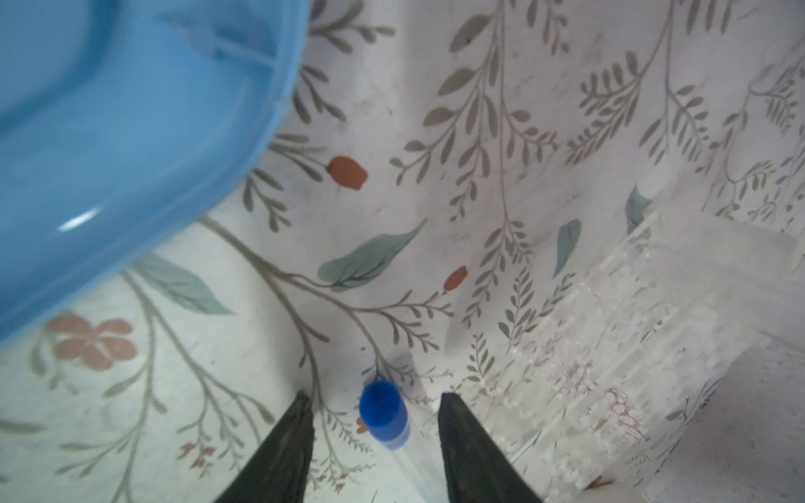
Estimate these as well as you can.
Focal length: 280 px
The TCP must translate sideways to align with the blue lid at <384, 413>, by 0.1 in to the right.
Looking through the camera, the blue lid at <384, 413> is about 3.8 in away.
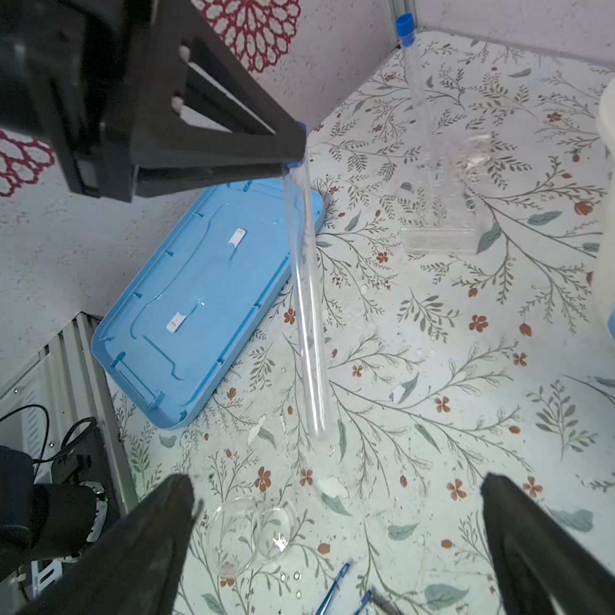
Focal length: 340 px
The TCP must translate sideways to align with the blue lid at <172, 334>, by 8.6 in to the left.
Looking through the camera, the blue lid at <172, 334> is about 18.1 in away.
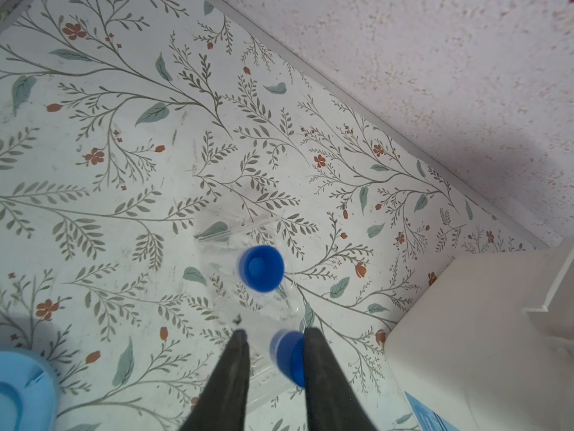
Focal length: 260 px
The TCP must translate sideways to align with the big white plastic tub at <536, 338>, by 7.5 in to the right.
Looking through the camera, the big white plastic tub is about 7.5 in away.
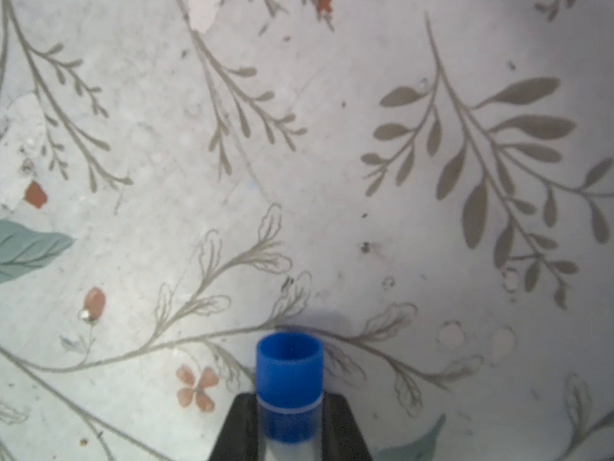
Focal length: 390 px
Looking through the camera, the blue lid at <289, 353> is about 3.5 in away.
